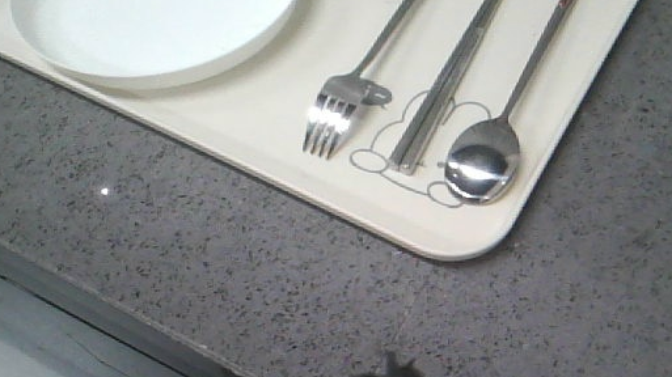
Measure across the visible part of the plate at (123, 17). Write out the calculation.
Physical size: about 16.6 cm
Edges: (12, 17), (287, 17)
Size in pixels = 287 - 12 = 275 px
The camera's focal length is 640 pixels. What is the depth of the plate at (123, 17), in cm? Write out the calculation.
Depth = focal length * physical size / size in pixels = 640 * 16.6 / 275 = 38.6 cm
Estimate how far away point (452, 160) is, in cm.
33.8
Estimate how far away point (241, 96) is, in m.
0.37
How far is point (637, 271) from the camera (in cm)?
31.1
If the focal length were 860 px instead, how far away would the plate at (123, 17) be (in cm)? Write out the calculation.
Depth = focal length * physical size / size in pixels = 860 * 16.6 / 275 = 51.9 cm
